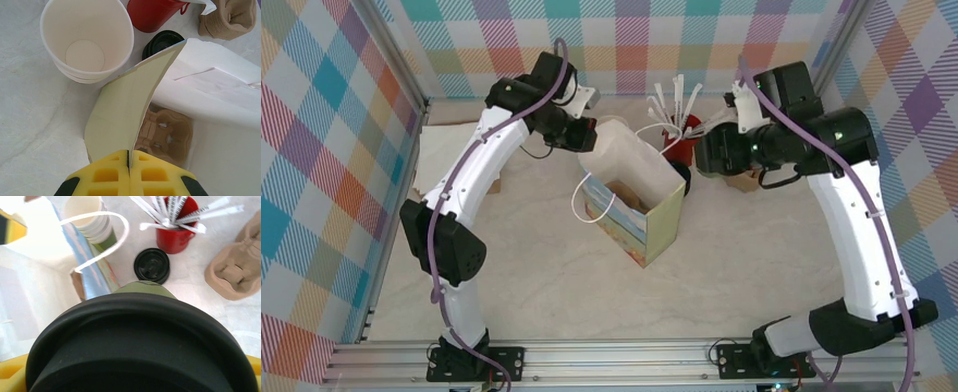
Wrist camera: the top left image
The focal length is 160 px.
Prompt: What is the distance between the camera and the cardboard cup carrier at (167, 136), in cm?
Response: 32.2 cm

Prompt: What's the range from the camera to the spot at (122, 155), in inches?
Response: 3.2 in

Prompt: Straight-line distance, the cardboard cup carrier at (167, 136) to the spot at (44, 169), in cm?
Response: 24.0 cm

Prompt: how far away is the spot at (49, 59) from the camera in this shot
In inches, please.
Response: 11.7 in

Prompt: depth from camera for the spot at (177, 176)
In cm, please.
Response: 6.2 cm

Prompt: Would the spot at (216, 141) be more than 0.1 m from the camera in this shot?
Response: yes

